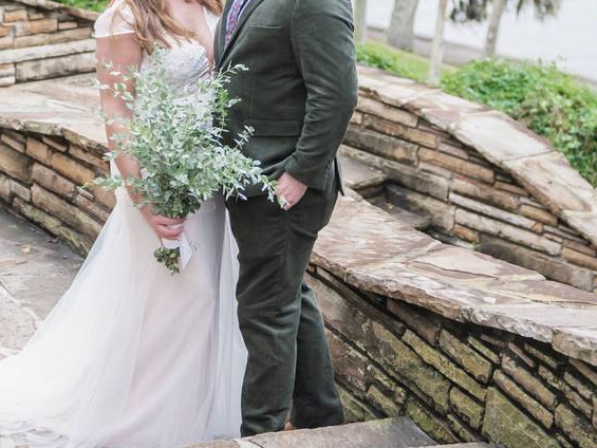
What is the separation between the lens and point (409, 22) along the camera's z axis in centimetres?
2938

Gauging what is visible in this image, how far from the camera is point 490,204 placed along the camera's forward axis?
5.78m

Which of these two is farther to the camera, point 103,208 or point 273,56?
point 103,208

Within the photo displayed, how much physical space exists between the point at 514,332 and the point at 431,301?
36cm

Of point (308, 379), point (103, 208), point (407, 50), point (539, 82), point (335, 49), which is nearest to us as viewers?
point (335, 49)

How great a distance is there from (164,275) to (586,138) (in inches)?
154

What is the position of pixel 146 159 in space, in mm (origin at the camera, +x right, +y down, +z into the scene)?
(-477, -204, 3382)

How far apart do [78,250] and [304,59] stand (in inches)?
104

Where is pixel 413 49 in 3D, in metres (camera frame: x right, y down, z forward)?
(3.38, -5.14, 31.92)

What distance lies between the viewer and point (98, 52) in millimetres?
3603

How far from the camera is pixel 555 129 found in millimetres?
7076

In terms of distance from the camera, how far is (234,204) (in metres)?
3.53

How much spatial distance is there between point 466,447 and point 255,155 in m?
1.13

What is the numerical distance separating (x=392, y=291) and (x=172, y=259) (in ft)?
2.49

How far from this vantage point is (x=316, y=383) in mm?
3869

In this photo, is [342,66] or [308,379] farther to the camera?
[308,379]

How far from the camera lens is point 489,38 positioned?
2441 cm

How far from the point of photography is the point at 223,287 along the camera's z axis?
3907mm

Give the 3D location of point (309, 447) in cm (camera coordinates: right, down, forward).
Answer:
(3, 73, 357)

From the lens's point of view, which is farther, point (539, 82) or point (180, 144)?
point (539, 82)

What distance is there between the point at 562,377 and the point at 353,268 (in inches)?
39.5

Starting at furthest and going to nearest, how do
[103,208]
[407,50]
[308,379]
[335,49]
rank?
[407,50], [103,208], [308,379], [335,49]

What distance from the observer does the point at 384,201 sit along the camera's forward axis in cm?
621
